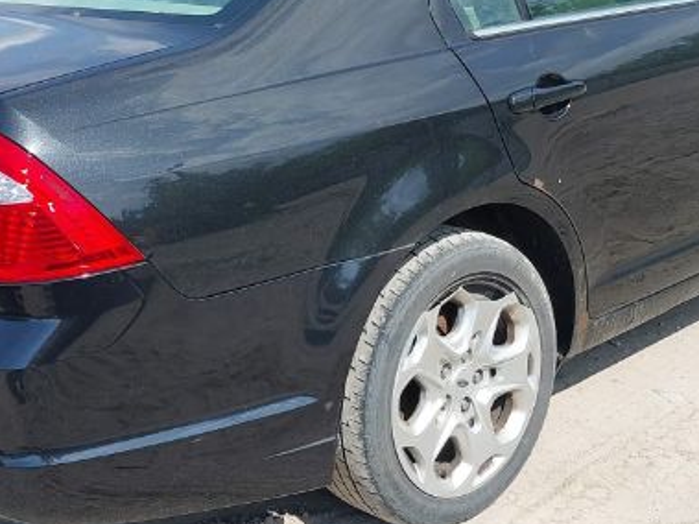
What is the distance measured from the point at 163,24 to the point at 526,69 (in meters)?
0.91

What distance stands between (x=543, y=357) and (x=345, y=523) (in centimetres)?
67

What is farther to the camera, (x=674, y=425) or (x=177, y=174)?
(x=674, y=425)

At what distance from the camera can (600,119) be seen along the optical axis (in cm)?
316

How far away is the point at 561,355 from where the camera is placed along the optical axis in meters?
3.37

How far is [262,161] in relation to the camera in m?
2.48

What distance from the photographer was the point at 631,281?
134 inches

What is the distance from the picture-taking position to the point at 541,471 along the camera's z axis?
334cm

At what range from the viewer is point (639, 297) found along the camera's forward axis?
3450 millimetres

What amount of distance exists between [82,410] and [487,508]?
1.23m

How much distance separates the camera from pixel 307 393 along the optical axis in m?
2.64

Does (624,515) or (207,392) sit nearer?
(207,392)

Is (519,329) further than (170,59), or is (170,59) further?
(519,329)

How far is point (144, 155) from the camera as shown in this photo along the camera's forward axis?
2365 mm

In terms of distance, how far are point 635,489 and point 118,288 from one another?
1.59m

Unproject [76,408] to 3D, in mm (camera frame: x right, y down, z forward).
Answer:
(-541, 290, 2373)

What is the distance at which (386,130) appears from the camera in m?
2.67

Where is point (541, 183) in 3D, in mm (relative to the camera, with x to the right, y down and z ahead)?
(479, -197, 3022)

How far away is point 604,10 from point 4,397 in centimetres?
191

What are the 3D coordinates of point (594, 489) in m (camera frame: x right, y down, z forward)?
(0.65, 0.60, 3.23)

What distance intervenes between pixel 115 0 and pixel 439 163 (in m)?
0.95
